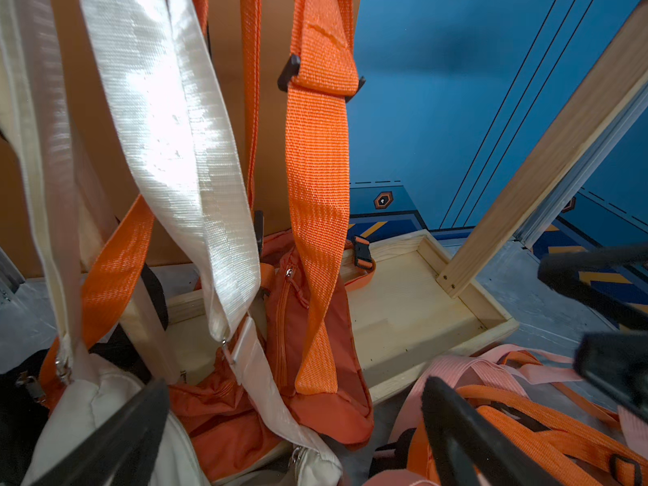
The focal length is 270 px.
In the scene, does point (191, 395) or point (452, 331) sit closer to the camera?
point (191, 395)

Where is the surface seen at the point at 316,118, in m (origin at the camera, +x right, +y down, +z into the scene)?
(-0.004, -0.061, 0.141)

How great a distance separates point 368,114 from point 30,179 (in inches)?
18.10

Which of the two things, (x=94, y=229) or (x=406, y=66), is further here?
(x=406, y=66)

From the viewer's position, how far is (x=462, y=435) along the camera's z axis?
0.08 m

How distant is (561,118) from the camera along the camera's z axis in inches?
14.32

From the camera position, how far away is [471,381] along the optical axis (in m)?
0.41

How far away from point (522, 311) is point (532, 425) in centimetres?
26.0

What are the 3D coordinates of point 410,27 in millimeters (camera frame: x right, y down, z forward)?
(124, -296, 409)

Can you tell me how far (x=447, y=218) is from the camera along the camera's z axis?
0.72 metres

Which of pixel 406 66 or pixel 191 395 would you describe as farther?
pixel 406 66

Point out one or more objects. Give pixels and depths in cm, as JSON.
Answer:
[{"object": "cream bag", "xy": [102, 403], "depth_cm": 16.1}, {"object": "white strap", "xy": [177, 146], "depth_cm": 11.6}]

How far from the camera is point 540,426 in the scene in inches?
15.21

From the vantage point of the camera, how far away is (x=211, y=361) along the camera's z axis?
1.307 feet

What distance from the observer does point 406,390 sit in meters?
0.43

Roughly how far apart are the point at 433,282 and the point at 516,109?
0.35 meters

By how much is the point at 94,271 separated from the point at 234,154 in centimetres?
11.8

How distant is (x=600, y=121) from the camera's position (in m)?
0.34
